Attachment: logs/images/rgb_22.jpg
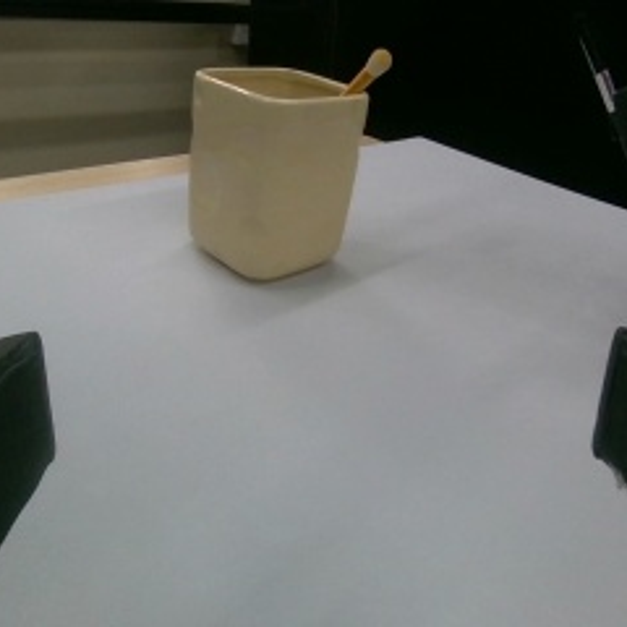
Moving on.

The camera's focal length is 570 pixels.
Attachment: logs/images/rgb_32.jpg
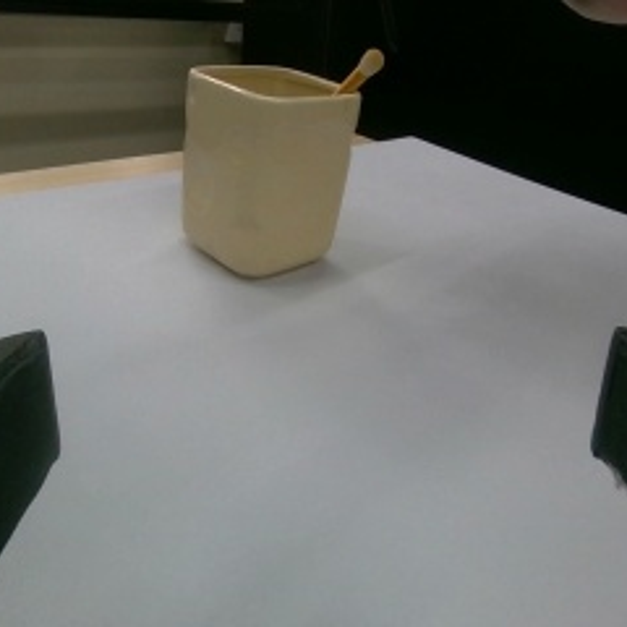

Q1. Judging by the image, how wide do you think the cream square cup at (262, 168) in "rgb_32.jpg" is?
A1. Approximately 0.098 meters.

